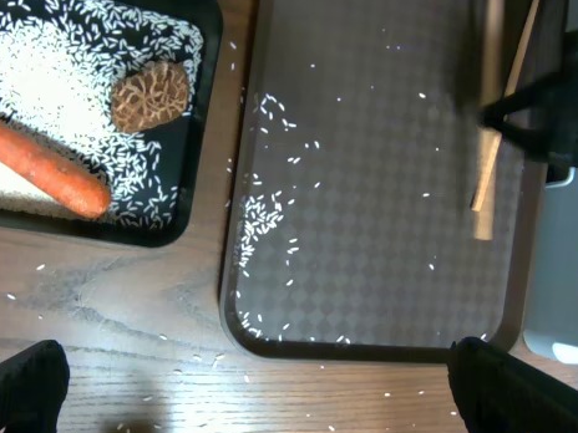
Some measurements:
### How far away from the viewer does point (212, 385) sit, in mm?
331mm.

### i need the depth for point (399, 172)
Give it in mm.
372mm.

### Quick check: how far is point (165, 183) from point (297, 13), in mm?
180mm.

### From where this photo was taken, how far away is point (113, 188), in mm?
298mm.

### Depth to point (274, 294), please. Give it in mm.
341mm.

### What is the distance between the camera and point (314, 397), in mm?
360mm.

